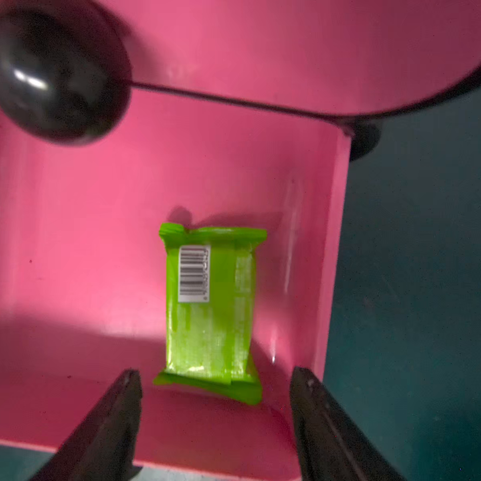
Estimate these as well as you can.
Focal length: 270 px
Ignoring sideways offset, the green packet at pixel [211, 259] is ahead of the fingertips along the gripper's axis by 5.0 centimeters.
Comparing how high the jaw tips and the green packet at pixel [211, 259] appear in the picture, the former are lower.
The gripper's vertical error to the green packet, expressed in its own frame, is 2.0 centimeters up.
